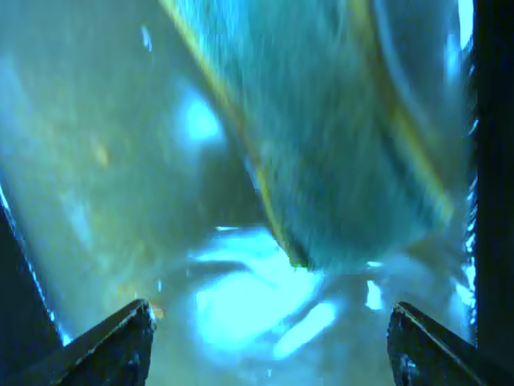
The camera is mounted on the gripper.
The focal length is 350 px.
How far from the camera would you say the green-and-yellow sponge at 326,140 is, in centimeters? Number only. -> 11.6
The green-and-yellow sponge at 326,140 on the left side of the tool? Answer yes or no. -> No
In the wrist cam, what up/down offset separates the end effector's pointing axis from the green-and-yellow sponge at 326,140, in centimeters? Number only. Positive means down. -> -3.8
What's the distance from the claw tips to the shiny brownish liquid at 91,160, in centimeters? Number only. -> 8.6
